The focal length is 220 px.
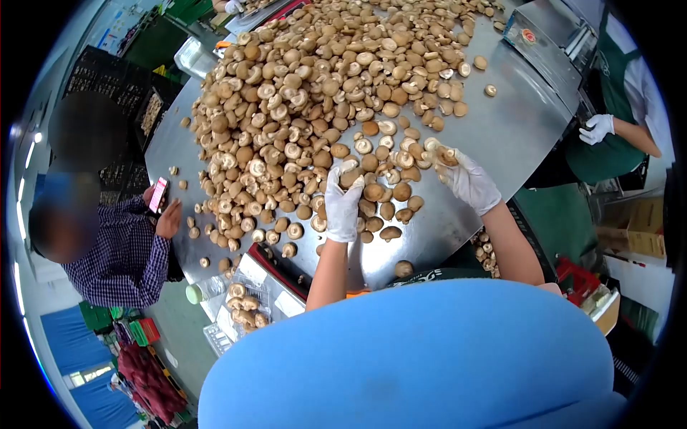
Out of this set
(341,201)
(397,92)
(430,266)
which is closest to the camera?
(341,201)

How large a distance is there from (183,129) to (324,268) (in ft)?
2.783

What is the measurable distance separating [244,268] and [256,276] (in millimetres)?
42

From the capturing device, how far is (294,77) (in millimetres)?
402

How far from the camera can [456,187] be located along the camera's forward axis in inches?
15.11

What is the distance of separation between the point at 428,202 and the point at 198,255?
2.544ft

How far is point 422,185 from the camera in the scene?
0.499m

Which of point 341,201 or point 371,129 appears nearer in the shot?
point 341,201

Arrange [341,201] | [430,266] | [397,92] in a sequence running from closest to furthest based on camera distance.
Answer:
[341,201]
[397,92]
[430,266]

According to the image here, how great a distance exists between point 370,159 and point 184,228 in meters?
0.722

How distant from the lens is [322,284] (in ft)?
1.319

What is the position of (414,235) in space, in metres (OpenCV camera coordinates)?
(0.167, 0.043, 0.512)

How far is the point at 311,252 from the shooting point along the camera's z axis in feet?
1.866

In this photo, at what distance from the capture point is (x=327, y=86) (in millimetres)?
446

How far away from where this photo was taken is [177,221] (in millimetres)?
603

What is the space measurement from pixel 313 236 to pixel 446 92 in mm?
508

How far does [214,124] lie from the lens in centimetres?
42.3

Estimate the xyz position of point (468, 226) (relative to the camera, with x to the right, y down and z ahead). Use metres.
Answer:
(0.336, 0.026, 0.530)

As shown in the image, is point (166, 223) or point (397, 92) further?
point (166, 223)

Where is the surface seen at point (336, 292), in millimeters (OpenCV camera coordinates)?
(-16, 145, 408)

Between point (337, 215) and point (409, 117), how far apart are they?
1.052 feet

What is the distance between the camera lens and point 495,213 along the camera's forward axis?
343 mm

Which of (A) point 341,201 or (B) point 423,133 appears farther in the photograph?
(B) point 423,133
